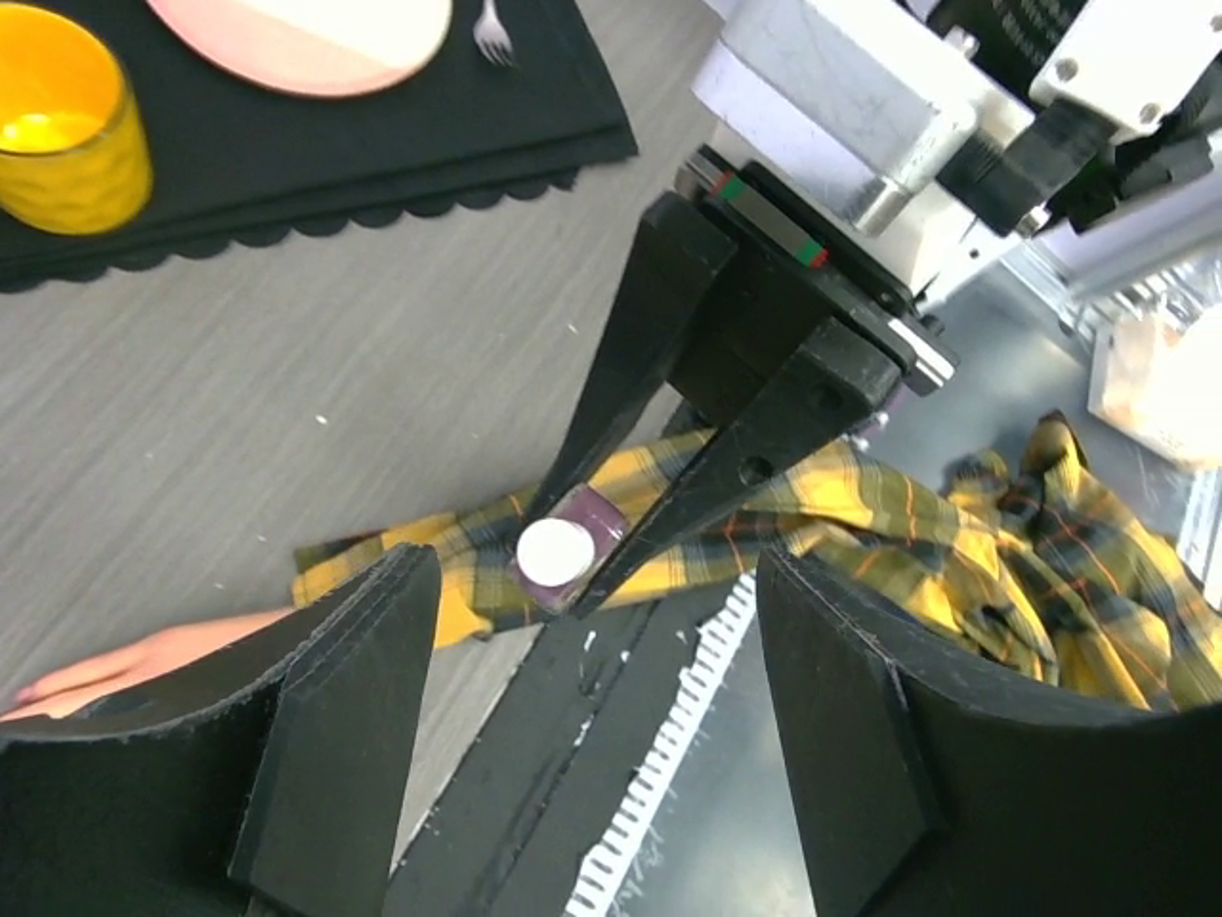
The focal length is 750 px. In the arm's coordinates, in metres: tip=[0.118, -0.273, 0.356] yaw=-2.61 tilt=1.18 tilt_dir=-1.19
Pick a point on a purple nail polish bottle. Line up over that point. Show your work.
Purple nail polish bottle: pixel (562, 549)
Going straight down, the gripper lands at: (559, 570)
Gap right in the image ≈ 0.001 m
Gap up in the image ≈ 0.005 m
Image right, in the arm's axes = (cos(yaw), sin(yaw)) = (cos(-2.61), sin(-2.61)) = (-0.862, -0.507)
Image up, in the arm's axes = (-sin(yaw), cos(yaw)) = (0.507, -0.862)
Move = gap right × image right + gap up × image up = 0.001 × (-0.862, -0.507) + 0.005 × (0.507, -0.862) = (0.002, -0.005) m
New position = tip + move = (0.118, -0.273) + (0.002, -0.005) = (0.120, -0.278) m
Length of the move = √(0.002² + (-0.005)²) = 0.005 m
Lined up before the move (within 0.02 m)? 0.005 < 0.02, so yes
